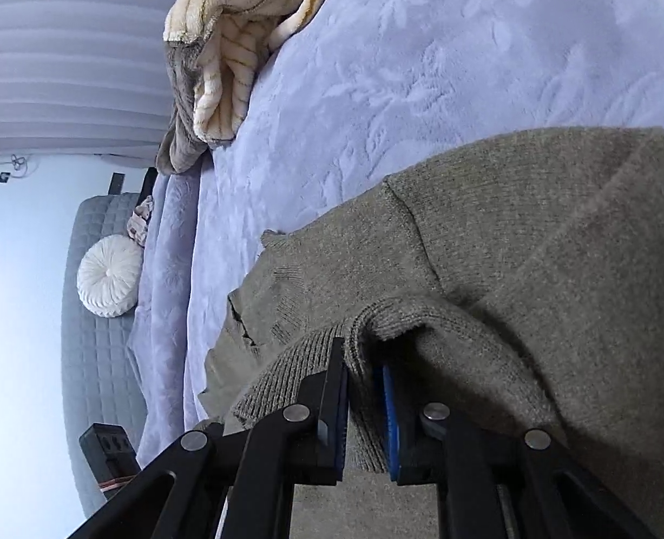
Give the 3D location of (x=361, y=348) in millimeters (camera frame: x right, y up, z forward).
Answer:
(9, -26, 105)

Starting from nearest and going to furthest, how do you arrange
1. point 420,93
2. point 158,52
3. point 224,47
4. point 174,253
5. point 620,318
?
point 620,318, point 420,93, point 224,47, point 174,253, point 158,52

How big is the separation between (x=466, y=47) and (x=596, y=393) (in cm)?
12.4

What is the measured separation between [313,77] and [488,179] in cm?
13.8

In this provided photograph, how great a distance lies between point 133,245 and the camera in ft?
4.096

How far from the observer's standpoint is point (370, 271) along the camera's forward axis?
14.1 cm

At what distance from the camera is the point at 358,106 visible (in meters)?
0.148

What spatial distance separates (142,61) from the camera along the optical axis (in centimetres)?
118.6

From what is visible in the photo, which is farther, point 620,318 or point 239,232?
point 239,232

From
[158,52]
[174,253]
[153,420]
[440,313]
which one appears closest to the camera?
[440,313]

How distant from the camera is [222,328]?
351mm

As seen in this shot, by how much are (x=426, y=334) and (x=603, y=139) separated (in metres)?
0.082

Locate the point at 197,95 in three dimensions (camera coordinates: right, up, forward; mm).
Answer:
(-150, 186, 306)

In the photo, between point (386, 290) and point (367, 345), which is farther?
point (386, 290)

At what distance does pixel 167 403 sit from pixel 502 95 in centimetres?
73.6

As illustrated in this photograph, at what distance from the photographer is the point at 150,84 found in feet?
4.364

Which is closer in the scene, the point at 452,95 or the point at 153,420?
the point at 452,95

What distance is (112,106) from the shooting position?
1.374 m

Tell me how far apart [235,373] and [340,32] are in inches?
12.10

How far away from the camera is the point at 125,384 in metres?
1.120

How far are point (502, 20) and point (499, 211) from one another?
2.88 inches

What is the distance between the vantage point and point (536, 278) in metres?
0.077

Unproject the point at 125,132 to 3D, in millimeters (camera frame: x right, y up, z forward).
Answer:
(-1259, 809, 1602)
